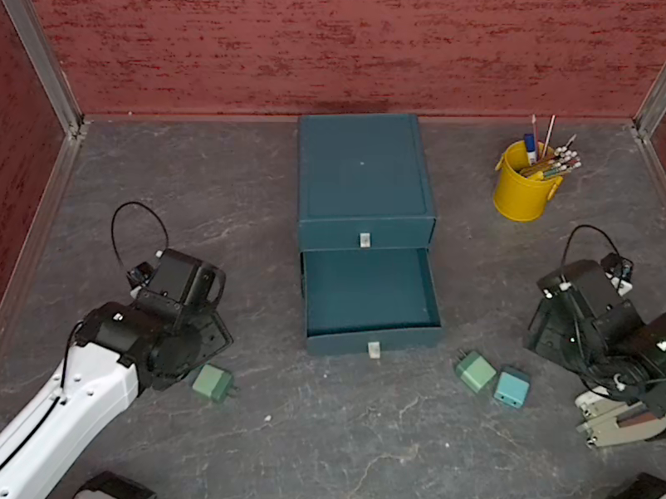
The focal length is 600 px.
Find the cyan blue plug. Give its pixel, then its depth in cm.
(512, 389), 86.7 cm
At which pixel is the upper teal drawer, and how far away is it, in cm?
(331, 232), 82.8 cm
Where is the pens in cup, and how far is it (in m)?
(553, 159), 0.951 m
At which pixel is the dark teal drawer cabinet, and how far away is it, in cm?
(372, 238), 83.1 cm
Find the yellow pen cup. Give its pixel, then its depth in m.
(521, 198), 1.039 m
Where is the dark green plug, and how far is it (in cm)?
(212, 381), 86.8 cm
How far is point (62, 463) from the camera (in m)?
0.485
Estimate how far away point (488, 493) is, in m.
0.801
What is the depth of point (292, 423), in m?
0.855
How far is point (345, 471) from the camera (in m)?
0.815
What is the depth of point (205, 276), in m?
0.664
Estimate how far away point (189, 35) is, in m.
1.114
